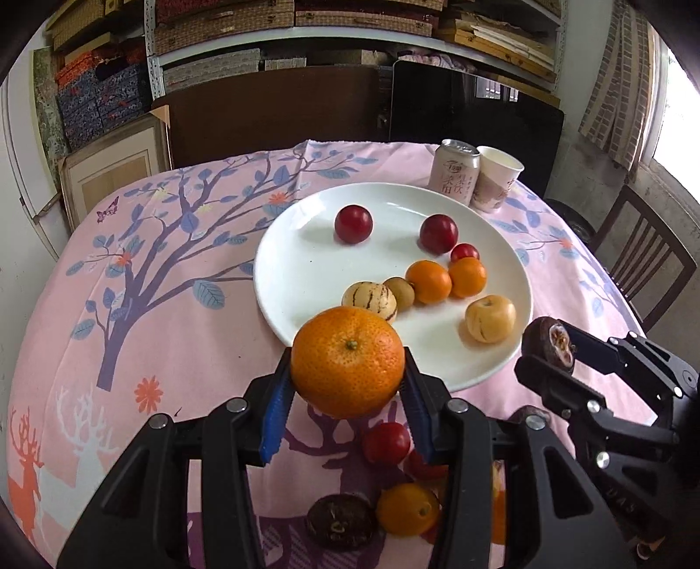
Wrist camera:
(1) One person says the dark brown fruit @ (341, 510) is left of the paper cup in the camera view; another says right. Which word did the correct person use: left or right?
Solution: left
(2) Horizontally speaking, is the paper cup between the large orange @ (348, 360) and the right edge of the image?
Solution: yes
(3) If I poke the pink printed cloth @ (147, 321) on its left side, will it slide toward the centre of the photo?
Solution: yes
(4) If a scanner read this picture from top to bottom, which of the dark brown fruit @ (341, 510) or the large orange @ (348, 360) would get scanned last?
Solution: the dark brown fruit
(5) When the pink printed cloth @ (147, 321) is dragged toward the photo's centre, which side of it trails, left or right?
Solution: left
